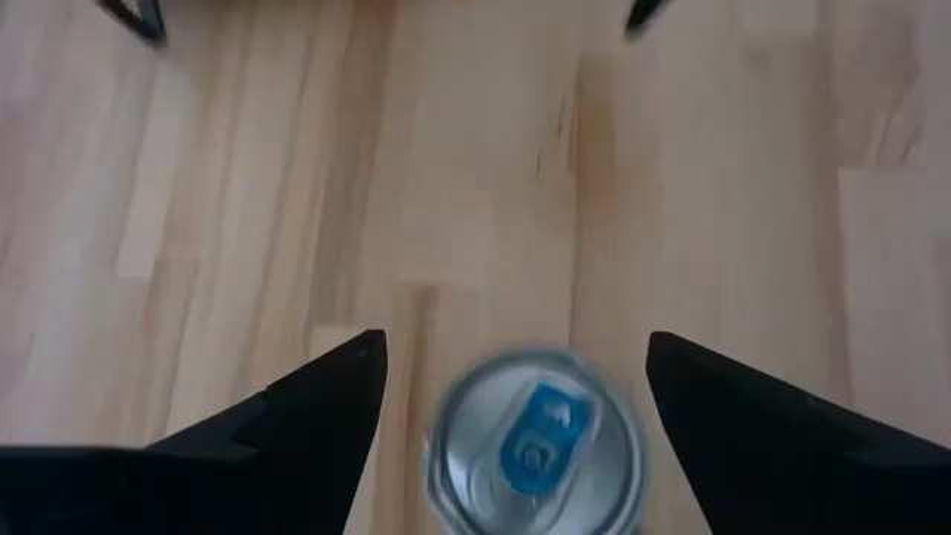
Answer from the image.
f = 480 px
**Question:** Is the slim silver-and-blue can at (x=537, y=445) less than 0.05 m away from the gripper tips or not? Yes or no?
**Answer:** yes

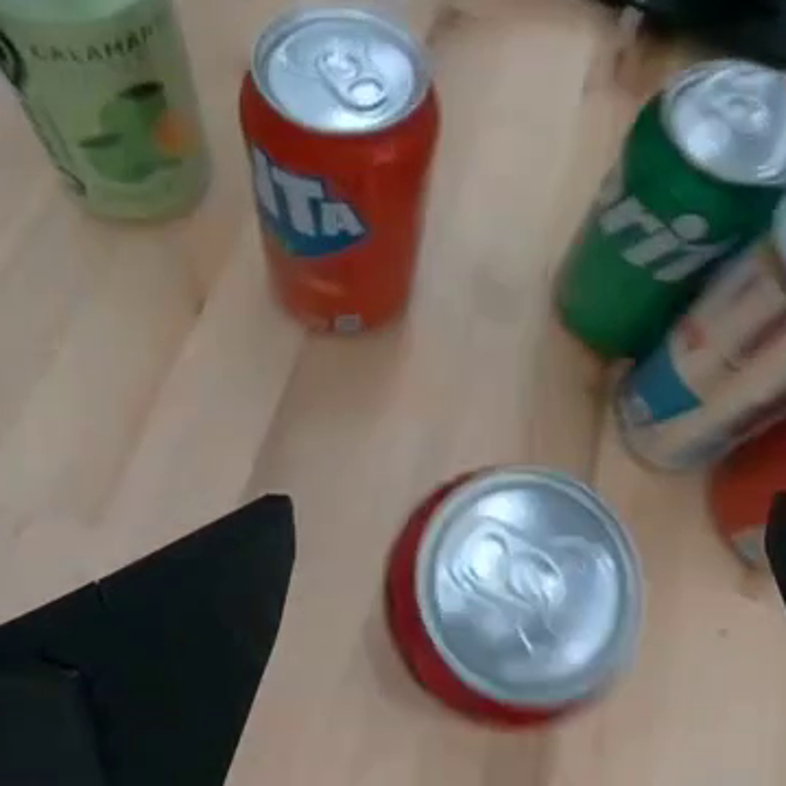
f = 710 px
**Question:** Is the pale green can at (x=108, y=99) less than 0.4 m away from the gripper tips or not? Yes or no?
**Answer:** yes

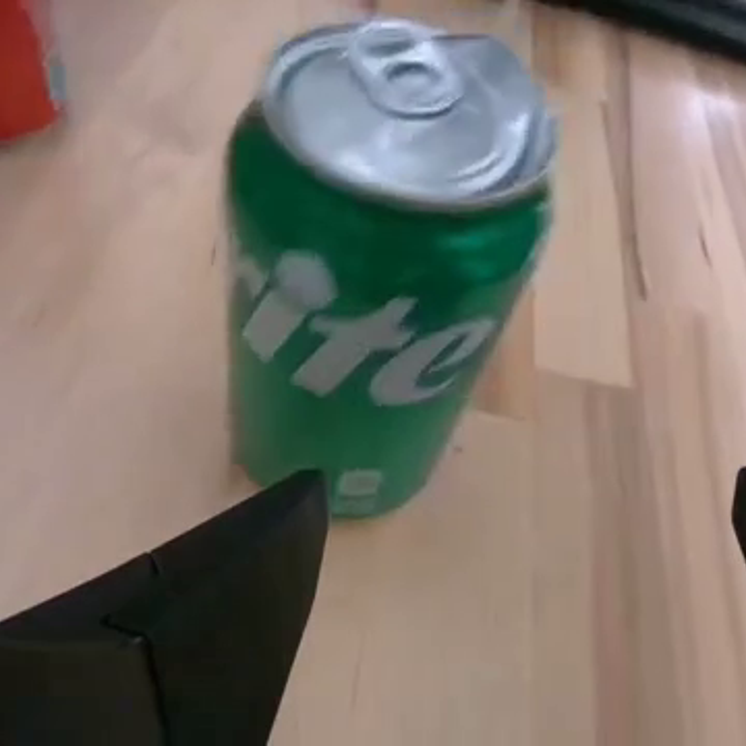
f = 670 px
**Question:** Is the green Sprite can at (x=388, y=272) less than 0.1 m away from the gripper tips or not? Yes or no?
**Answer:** yes

